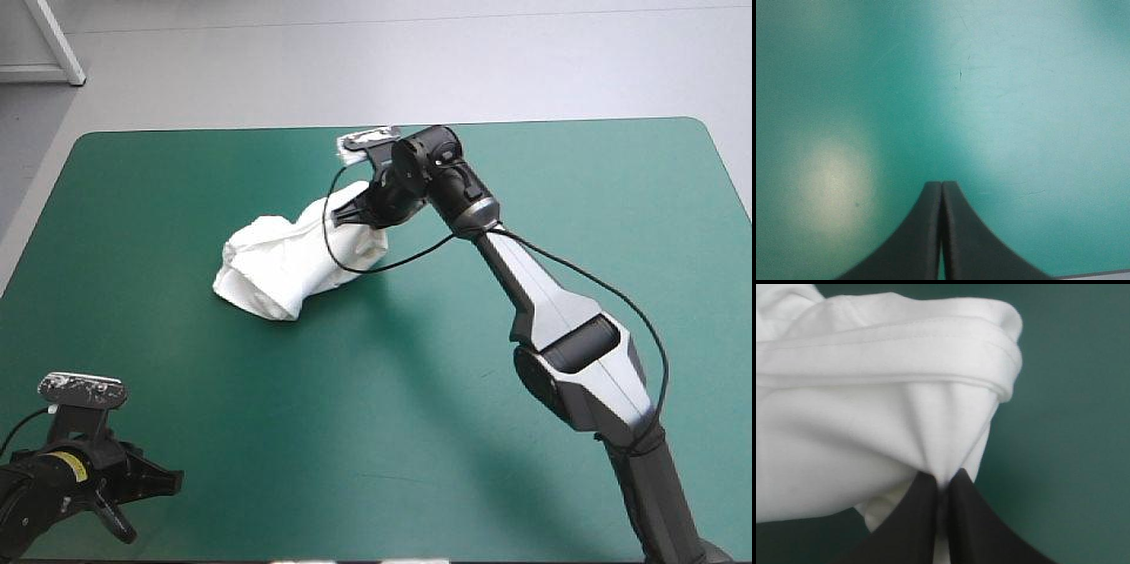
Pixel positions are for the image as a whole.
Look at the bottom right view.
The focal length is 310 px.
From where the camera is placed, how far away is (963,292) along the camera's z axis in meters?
0.233

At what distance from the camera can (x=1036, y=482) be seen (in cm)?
22.0

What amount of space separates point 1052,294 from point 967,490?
187 mm

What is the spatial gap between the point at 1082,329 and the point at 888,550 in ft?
0.701

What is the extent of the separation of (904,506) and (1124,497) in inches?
7.22

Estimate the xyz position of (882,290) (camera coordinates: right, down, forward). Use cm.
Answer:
(-4.8, -10.6, 23.9)

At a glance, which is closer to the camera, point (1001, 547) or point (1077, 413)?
point (1001, 547)

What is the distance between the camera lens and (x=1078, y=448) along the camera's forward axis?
218 millimetres

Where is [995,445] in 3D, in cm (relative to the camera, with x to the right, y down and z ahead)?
(3.7, 1.5, 22.4)

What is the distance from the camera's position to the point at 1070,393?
8.69 inches

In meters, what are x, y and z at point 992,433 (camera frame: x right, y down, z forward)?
(0.036, 0.007, 0.226)

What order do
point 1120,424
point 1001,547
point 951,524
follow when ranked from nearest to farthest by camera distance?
1. point 1001,547
2. point 951,524
3. point 1120,424

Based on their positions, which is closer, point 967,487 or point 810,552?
point 967,487

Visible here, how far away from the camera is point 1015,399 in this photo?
0.225 meters

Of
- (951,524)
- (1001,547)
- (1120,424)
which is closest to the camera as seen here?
(1001,547)

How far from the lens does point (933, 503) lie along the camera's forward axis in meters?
0.095

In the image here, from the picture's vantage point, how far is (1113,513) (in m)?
0.214

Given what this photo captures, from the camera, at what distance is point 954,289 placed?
23.3 centimetres

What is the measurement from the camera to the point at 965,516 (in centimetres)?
8.5

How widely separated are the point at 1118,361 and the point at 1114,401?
2.8 centimetres

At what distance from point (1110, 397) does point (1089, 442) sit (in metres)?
0.035

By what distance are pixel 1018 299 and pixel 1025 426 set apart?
0.095m

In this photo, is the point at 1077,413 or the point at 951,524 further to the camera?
the point at 1077,413
